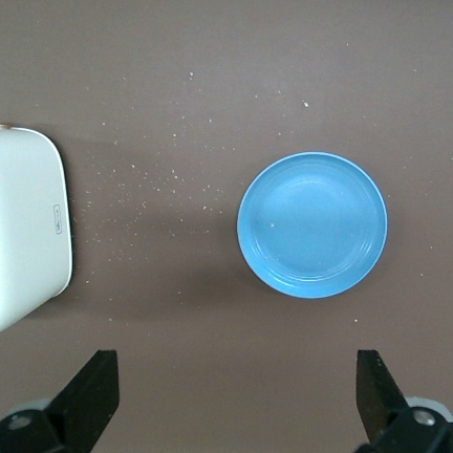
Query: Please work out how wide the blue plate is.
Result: 19.8 cm
